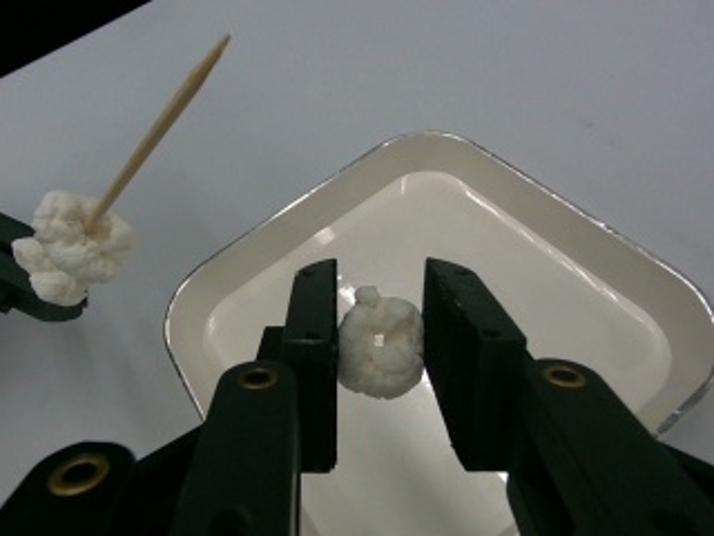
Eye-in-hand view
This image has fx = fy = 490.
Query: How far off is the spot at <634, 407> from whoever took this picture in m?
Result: 0.150 metres, roughly.
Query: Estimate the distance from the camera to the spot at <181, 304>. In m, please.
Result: 0.194 metres or so.
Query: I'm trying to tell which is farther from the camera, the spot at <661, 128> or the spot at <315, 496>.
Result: The spot at <661, 128>, it's more distant.
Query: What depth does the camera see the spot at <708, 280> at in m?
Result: 0.171 metres or so.
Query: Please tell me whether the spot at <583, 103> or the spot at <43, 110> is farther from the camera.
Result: The farther one is the spot at <43, 110>.
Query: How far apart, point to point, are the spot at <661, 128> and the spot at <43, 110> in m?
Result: Somewhere around 0.393 metres.
